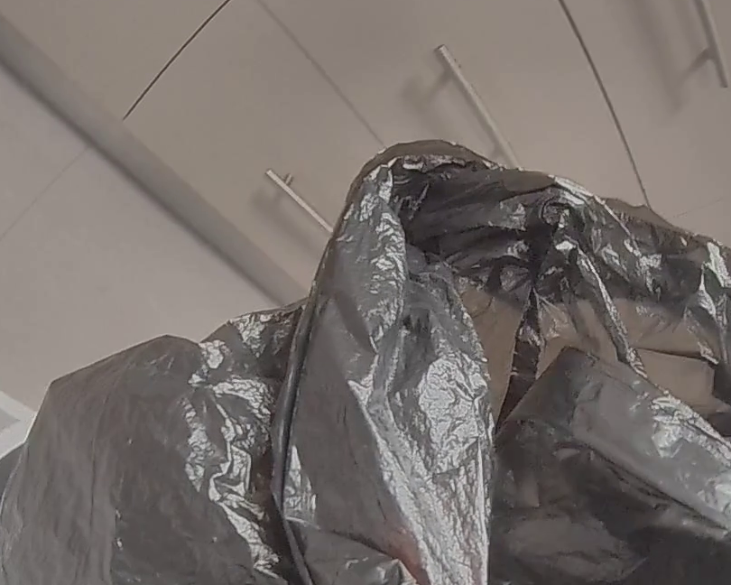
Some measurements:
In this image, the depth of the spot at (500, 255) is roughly 0.13 m.
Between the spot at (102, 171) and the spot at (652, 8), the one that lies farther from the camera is the spot at (102, 171).
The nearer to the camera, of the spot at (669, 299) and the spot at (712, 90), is the spot at (669, 299).
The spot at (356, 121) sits 0.49 m from the camera.
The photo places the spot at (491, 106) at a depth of 0.45 m.
